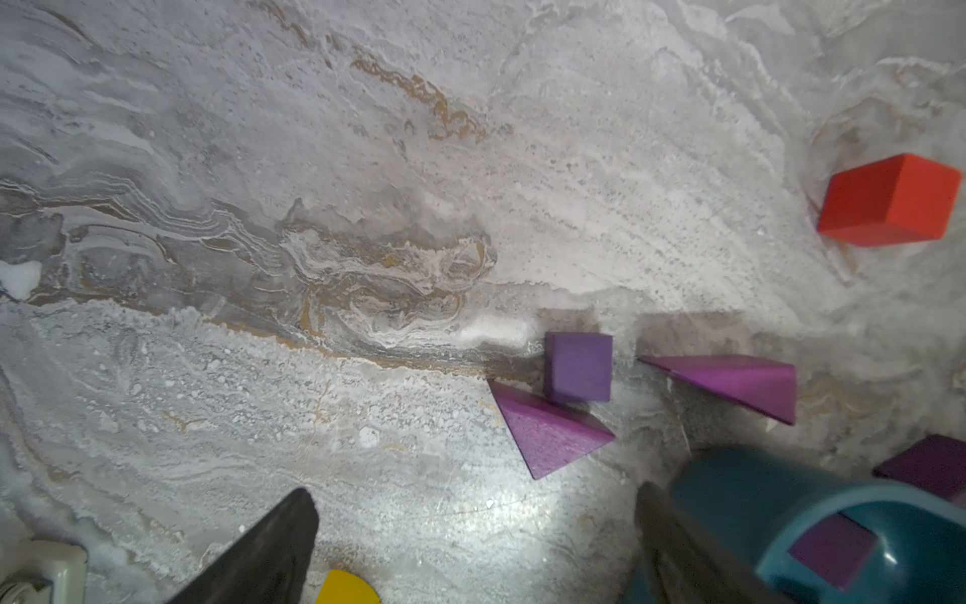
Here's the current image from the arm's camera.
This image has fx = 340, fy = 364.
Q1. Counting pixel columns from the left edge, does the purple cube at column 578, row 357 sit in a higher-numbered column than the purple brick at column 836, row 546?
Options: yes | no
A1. no

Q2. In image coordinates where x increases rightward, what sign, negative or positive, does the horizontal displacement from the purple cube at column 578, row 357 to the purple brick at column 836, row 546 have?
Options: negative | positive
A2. positive

